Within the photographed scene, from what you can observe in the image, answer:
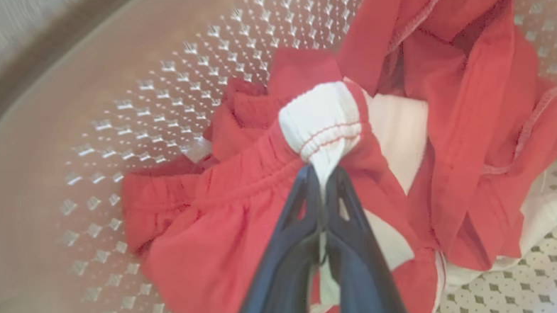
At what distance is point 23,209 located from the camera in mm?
145

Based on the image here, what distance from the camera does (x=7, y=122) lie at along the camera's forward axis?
0.12m

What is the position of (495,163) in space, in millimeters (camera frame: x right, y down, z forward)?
(115, 5, 170)

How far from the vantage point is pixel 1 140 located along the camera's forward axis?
0.12 meters

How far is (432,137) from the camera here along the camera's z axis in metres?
0.16

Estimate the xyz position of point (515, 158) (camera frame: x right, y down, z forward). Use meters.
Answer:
(0.127, 0.002, 0.170)

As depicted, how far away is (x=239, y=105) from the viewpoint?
0.17 meters

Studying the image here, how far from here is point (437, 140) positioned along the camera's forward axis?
0.532ft

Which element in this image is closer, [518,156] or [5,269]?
[5,269]

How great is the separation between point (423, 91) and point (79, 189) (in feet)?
0.55

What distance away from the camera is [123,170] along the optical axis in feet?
0.59

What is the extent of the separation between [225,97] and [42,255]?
0.334 feet

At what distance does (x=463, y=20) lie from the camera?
157mm

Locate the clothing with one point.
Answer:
(322, 126)

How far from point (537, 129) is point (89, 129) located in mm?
213

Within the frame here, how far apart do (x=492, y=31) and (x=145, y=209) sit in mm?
190

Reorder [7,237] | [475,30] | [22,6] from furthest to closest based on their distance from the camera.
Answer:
[22,6] > [475,30] > [7,237]

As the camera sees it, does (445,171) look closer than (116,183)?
Yes
